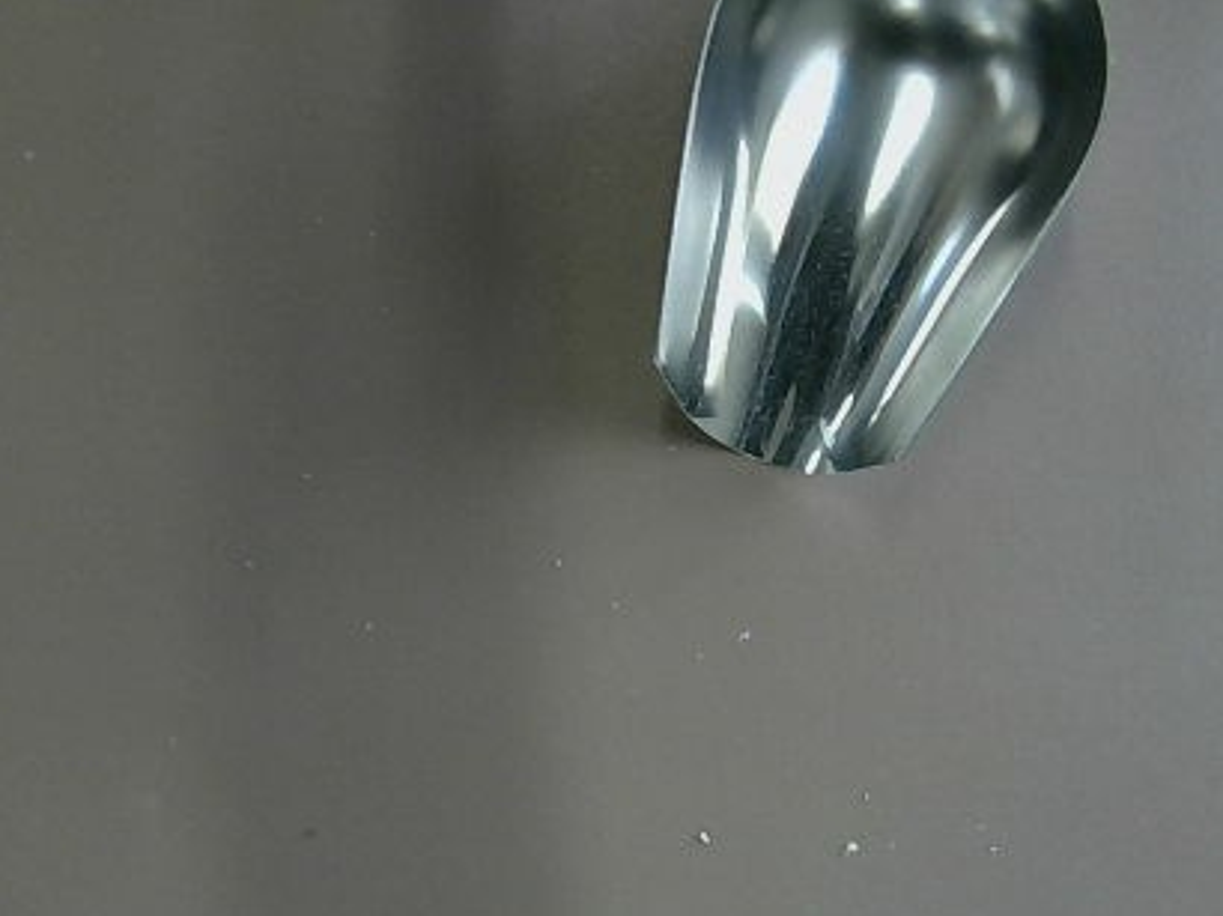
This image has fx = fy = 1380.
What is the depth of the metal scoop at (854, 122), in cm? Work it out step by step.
True span ≈ 9.5 cm
Edge pixels: (696, 83), (1072, 178)
Apparent span = sqrt((1072 - 696)^2 + (178 - 83)^2) = 388 px
Depth = focal length * true span / apparent span = 1380 * 9.5 / 388 = 33.8 cm
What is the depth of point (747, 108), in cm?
34.5
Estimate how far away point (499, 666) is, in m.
0.373
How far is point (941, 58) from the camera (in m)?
0.339
